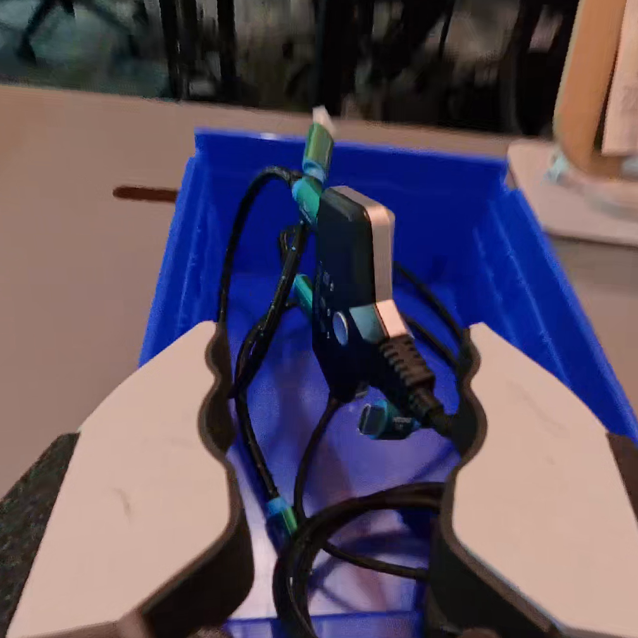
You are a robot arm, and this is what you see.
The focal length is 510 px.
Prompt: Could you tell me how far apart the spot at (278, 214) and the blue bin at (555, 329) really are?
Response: 20.6 centimetres

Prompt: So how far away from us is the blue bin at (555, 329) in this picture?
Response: 27.6 centimetres

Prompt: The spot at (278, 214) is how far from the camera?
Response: 38.0 centimetres

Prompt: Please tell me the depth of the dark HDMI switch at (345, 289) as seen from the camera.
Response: 20.6 centimetres

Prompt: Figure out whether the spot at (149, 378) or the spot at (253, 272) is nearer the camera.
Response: the spot at (149, 378)

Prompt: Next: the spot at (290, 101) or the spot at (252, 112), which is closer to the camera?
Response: the spot at (252, 112)

